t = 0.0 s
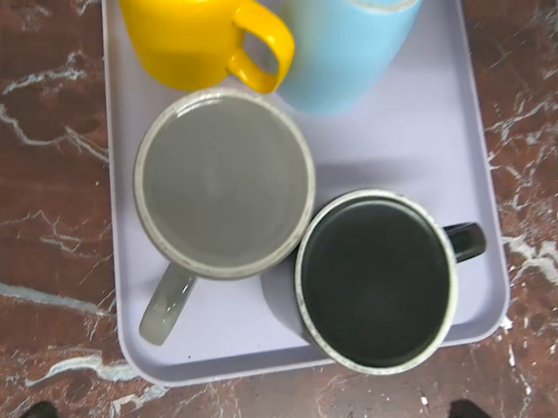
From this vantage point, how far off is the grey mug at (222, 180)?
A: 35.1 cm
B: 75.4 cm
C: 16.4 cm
C
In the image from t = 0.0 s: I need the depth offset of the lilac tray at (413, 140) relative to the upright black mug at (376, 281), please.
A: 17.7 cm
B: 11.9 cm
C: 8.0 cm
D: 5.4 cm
B
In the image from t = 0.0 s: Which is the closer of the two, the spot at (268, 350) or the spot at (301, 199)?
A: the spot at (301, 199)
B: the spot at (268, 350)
A
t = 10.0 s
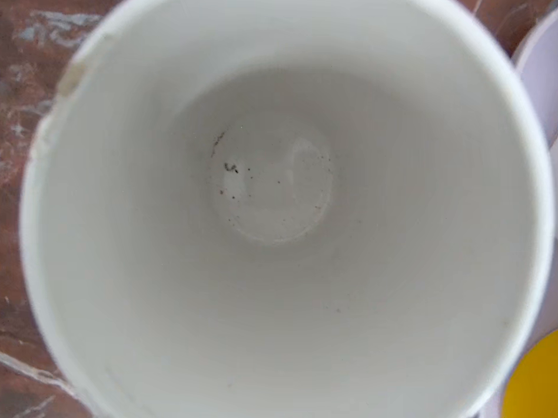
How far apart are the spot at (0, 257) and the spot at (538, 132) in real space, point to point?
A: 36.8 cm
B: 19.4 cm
B
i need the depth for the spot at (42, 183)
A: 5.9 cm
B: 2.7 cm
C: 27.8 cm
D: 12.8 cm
A
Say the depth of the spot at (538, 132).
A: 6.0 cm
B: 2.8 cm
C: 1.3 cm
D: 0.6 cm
A
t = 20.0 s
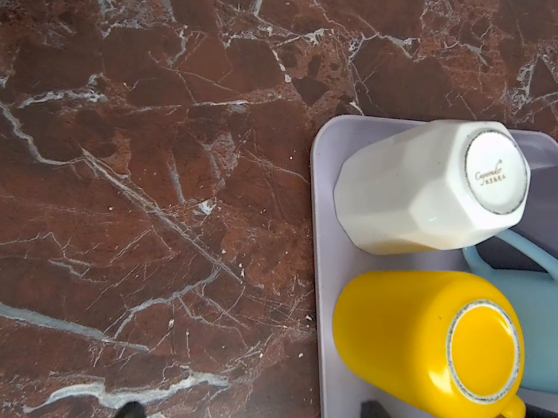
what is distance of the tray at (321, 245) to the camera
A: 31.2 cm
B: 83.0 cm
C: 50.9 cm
A
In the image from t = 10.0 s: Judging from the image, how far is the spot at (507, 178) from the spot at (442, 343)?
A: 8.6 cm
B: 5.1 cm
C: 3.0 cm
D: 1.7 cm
C
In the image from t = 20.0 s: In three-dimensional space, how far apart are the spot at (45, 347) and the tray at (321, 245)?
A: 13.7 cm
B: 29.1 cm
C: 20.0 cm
C
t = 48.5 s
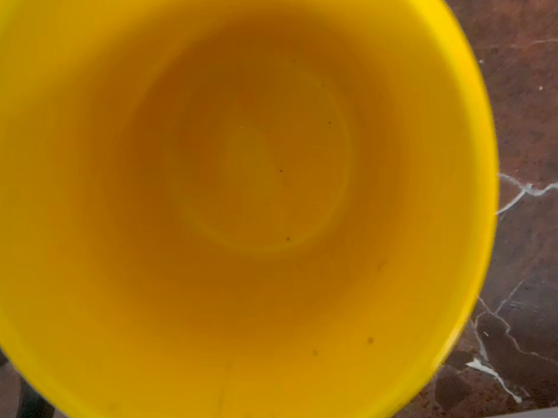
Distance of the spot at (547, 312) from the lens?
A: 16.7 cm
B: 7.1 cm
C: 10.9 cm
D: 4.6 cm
A
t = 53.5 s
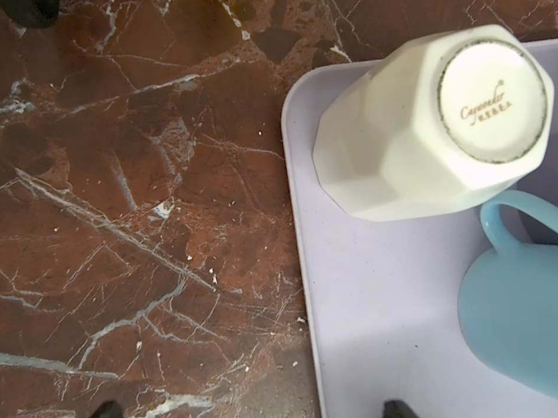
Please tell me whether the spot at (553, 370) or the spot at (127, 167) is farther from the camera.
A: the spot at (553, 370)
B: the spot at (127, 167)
B
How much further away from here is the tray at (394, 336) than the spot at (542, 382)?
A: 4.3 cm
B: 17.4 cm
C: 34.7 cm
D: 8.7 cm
A
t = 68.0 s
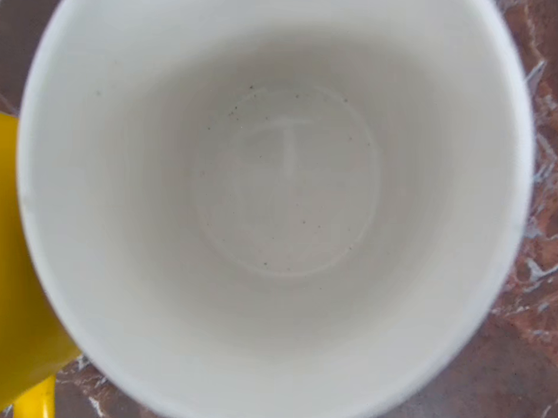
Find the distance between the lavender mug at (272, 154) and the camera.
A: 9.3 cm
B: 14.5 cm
B
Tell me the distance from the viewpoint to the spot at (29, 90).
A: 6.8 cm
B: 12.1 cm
A
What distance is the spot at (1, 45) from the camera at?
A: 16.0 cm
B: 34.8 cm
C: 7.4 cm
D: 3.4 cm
A
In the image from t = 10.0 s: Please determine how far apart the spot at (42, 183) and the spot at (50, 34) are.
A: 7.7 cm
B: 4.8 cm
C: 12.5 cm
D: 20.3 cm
C
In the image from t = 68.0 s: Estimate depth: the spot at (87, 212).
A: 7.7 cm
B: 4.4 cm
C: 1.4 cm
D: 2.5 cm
A
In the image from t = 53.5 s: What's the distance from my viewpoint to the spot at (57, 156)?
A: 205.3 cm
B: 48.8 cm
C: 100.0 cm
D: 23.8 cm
D
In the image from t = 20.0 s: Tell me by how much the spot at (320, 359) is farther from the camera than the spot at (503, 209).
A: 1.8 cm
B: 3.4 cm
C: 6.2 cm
C
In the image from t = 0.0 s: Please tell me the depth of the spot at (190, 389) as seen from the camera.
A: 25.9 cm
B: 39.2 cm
A
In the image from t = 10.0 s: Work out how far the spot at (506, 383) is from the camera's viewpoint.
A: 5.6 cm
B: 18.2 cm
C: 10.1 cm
B
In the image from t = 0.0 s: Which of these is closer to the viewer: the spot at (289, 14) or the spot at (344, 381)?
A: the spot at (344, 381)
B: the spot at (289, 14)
B
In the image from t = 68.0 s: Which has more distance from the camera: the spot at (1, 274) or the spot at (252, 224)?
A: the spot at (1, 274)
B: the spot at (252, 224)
B
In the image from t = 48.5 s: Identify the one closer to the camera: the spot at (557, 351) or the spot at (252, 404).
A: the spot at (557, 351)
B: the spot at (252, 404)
B
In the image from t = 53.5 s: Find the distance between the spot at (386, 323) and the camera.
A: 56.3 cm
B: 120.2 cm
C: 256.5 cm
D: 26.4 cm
D
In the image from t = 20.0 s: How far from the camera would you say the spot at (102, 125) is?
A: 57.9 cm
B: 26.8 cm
B
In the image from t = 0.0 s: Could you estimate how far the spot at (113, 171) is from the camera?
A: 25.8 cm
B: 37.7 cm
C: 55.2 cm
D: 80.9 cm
A
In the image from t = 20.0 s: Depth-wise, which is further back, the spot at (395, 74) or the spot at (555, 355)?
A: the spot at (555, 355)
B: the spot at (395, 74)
B
